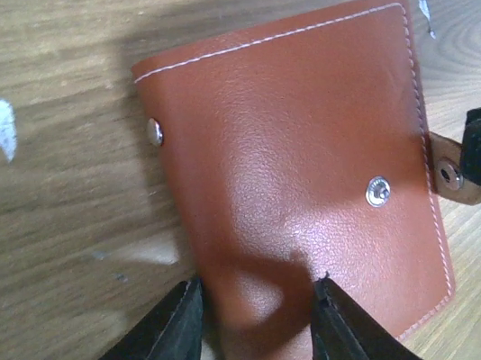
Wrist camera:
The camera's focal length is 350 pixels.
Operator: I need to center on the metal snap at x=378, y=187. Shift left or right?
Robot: right
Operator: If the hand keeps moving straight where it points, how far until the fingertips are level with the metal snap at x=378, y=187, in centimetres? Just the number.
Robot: 2.3
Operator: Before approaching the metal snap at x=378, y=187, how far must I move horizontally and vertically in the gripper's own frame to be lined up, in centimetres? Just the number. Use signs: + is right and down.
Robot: 3.7, -2.3
